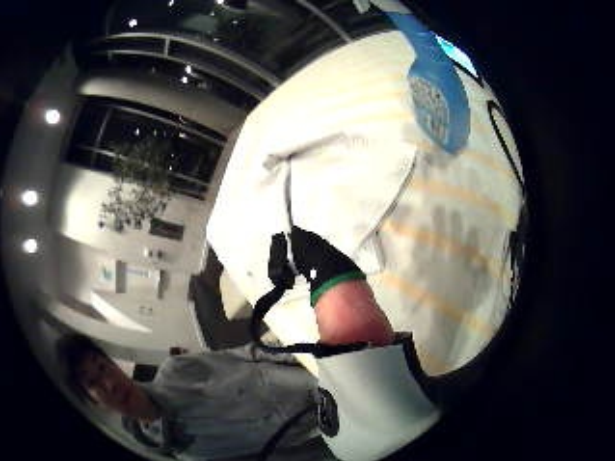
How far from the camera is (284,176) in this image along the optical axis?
0.317 meters

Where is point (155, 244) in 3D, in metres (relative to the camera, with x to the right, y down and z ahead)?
(-2.719, 0.307, 1.799)

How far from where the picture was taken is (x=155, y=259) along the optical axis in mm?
1822

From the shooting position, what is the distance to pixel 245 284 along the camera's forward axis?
368 millimetres

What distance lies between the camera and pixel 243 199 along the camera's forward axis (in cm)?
48.0

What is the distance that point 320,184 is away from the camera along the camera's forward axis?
253 millimetres

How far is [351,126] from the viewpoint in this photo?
249mm

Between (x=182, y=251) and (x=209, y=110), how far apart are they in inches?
103.89

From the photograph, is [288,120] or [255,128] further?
[255,128]

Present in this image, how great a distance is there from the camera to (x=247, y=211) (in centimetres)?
43.8

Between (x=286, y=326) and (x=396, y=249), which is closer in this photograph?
(x=396, y=249)

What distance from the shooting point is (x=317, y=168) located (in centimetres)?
26.6

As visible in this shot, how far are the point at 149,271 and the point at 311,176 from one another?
11.543ft

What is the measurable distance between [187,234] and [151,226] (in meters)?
0.731

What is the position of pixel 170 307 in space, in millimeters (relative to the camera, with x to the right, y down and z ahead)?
(-2882, 1829, 2165)

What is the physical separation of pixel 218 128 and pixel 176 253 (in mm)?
2475

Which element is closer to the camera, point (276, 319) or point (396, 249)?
point (396, 249)

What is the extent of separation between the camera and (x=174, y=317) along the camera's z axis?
7.069 ft

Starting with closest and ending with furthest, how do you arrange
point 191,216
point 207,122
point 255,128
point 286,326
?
point 286,326
point 255,128
point 207,122
point 191,216

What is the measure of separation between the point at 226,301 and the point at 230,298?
0.084m

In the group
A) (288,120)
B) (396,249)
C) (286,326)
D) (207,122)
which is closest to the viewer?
(396,249)

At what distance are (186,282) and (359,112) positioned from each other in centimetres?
373.6

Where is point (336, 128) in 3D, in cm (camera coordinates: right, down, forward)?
(7.0, -21.0, 27.4)
